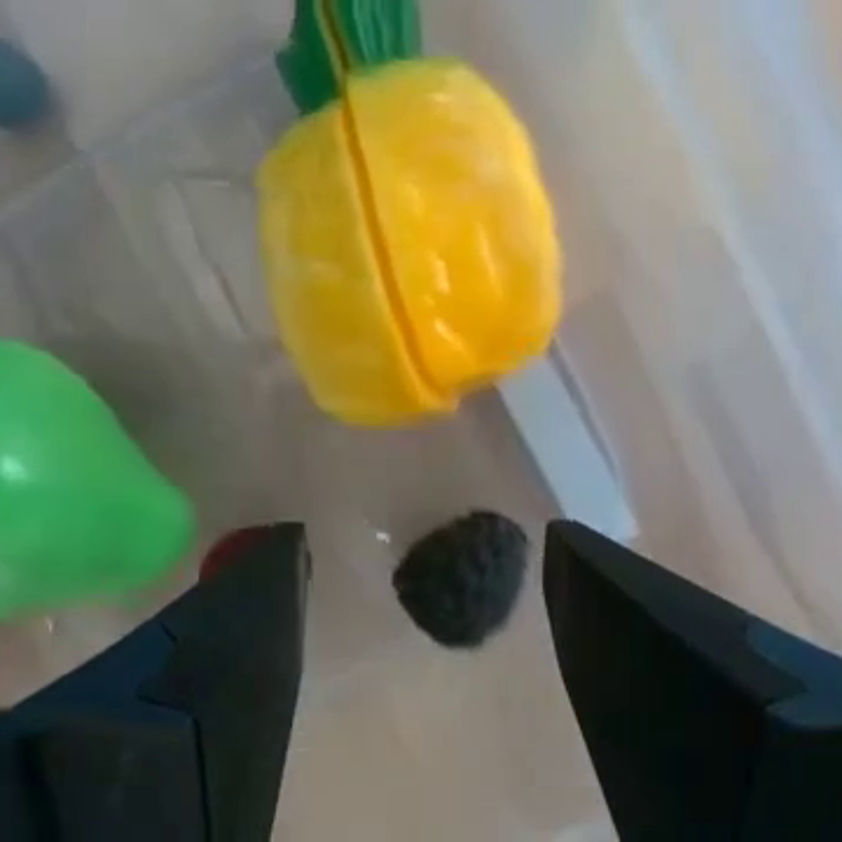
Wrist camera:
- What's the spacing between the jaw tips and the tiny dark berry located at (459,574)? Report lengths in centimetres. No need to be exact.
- 4 centimeters
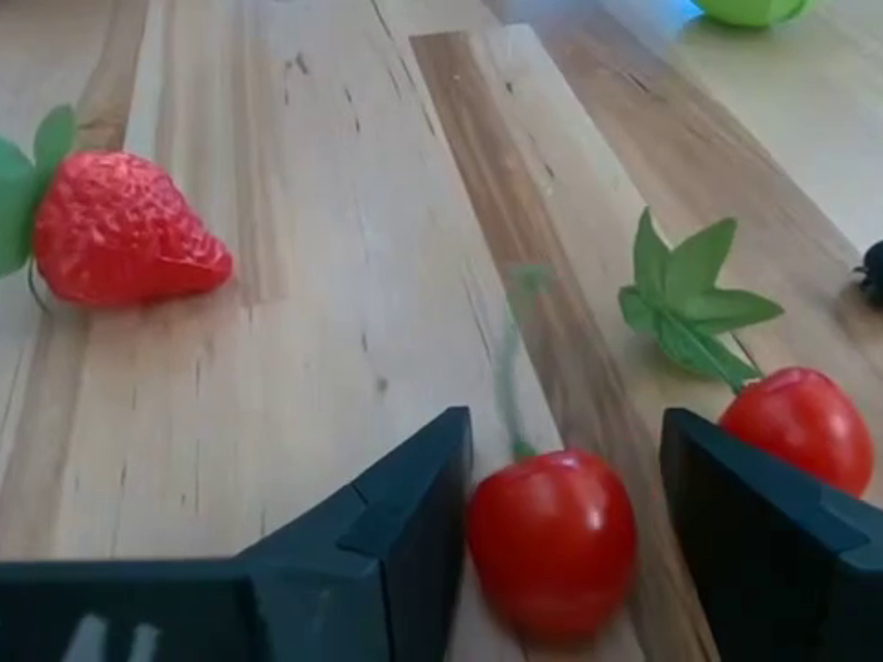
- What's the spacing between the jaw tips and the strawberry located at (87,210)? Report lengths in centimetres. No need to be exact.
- 10 centimeters
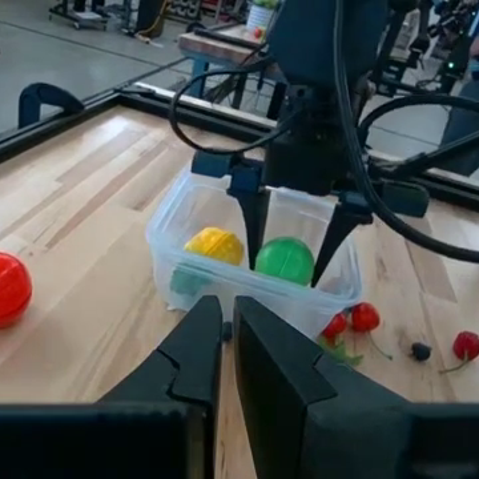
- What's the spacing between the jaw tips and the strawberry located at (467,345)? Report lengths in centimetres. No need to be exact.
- 35 centimeters
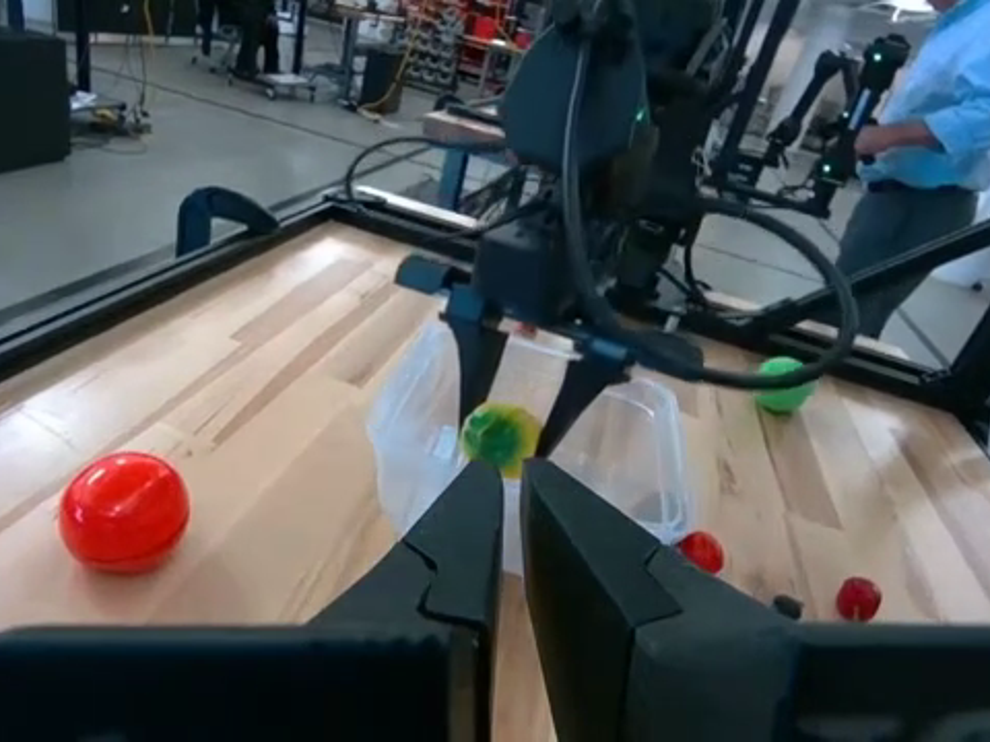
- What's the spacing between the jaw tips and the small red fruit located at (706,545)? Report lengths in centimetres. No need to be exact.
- 31 centimeters
